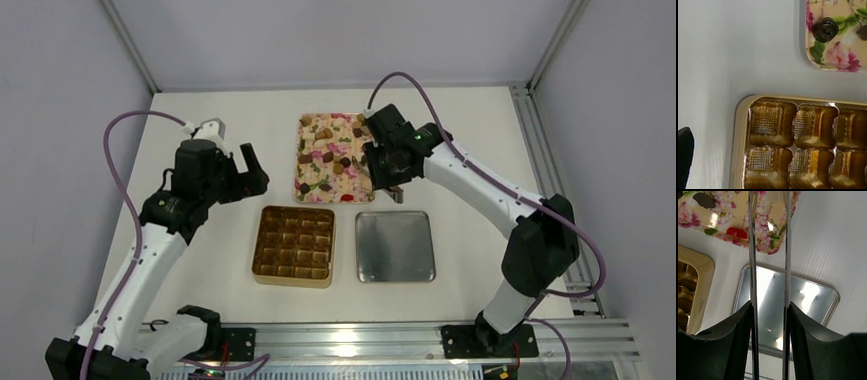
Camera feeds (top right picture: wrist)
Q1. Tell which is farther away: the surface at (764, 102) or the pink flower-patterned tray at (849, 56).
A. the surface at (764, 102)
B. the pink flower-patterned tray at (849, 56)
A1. B

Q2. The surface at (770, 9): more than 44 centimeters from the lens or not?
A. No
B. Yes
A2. A

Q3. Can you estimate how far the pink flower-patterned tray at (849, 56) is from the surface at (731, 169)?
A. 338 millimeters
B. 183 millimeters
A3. B

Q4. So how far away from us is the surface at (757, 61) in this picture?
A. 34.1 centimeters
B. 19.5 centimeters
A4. A

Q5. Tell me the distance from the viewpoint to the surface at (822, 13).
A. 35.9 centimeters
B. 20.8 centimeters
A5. A

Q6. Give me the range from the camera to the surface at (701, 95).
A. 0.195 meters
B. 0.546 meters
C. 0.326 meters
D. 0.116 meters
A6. C

